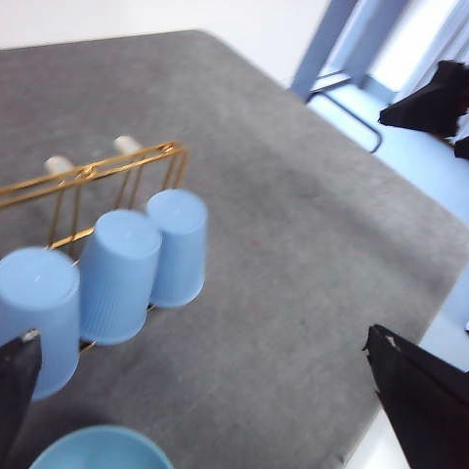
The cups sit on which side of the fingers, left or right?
That's left.

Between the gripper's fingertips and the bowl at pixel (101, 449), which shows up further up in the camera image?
In the camera image, the gripper's fingertips appear further up.

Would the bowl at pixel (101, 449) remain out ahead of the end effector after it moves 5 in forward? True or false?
True.

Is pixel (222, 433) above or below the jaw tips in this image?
Pixel (222, 433) appears below the jaw tips in the image.

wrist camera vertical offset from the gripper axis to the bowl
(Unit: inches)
Looks like 8.6 in down.

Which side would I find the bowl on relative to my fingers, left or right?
Left, as far as I can tell.

